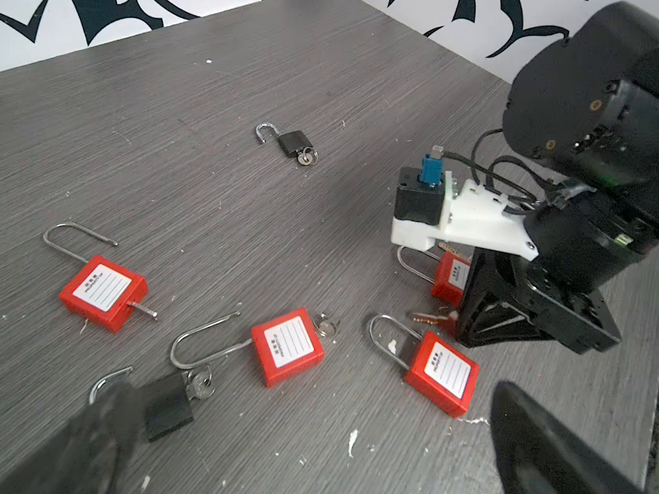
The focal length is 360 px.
From the tips of the fingers, how far is it to the red padlock at (103,292)?
Options: 46.5 centimetres | 23.2 centimetres
=> 23.2 centimetres
Estimate how far the labelled lock at (441,373) sits to the left or right of the gripper tips.
Options: left by 10.3 centimetres | right by 10.3 centimetres
=> right by 10.3 centimetres
Camera-to-labelled lock at (441,373) range?
Options: 14.9 centimetres | 8.1 centimetres | 27.5 centimetres
=> 27.5 centimetres
